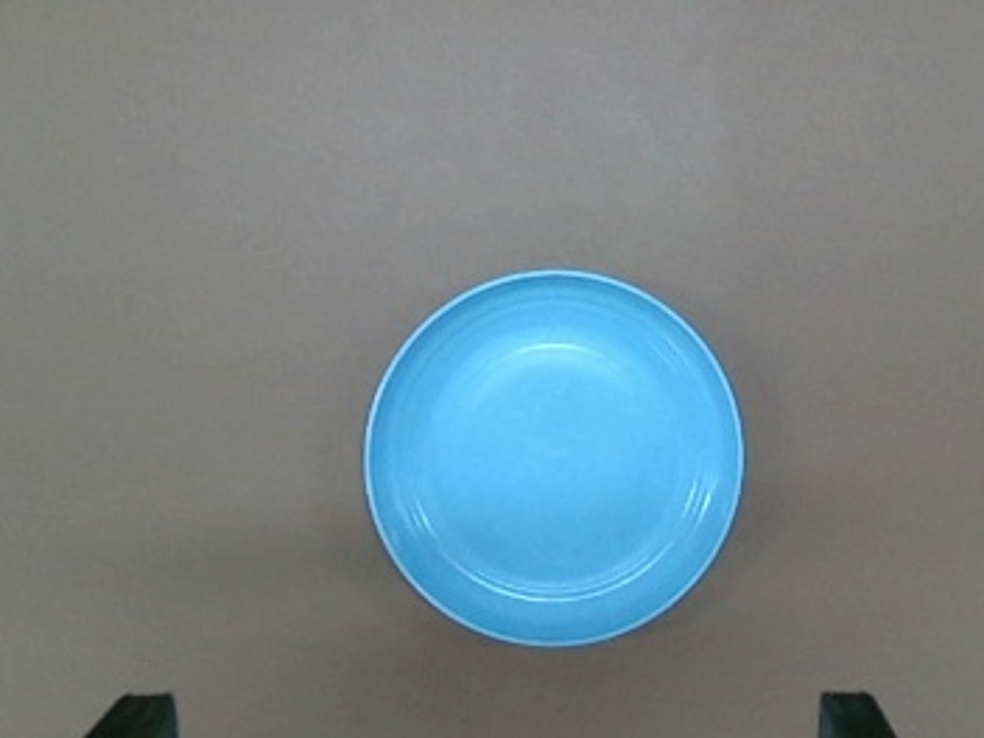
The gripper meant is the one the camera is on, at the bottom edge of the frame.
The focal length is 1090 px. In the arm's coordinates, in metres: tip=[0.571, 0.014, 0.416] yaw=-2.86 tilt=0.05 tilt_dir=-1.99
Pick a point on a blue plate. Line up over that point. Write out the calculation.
Blue plate: pixel (552, 445)
Going straight down, the gripper lands at: (527, 384)
Gap right in the picture ≈ 0.012 m
Gap up in the picture ≈ -0.034 m
Picture right, in the arm's axes = (cos(yaw), sin(yaw)) = (cos(-2.86), sin(-2.86)) = (-0.961, -0.278)
Picture up, in the arm's axes = (-sin(yaw), cos(yaw)) = (0.278, -0.961)
Move = gap right × picture right + gap up × picture up = 0.012 × (-0.961, -0.278) + (-0.034) × (0.278, -0.961) = (-0.021, 0.029) m
Target = tip + move = (0.571, 0.014) + (-0.021, 0.029) = (0.550, 0.043) m
Distance to move = √((-0.021)² + 0.029²) = 0.036 m
Lined up before moving (within 0.02 m)? 0.036 ≥ 0.02, so no
